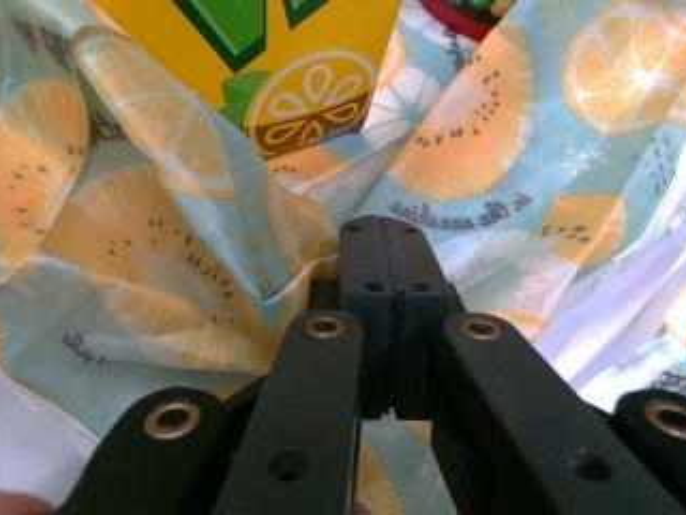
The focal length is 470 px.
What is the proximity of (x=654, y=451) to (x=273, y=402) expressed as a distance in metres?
0.045

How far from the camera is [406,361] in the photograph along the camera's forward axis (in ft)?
0.263

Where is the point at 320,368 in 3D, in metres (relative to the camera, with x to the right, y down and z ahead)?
(-0.003, 0.015, 0.063)

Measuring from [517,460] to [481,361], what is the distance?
15 millimetres

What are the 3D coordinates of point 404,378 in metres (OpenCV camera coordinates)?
(0.011, 0.021, 0.081)

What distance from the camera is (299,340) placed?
6.8 cm

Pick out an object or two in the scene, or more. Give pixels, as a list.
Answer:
- fabric (554,129)
- carton (266,54)

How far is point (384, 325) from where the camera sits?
7.9 centimetres

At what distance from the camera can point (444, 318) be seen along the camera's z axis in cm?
7.8

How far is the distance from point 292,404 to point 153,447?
17 millimetres

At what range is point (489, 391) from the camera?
0.059 metres

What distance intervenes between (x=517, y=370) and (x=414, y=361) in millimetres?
21

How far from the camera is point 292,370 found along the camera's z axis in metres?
0.063

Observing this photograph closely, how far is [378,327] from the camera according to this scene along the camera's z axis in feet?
0.259

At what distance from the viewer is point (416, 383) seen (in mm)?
82
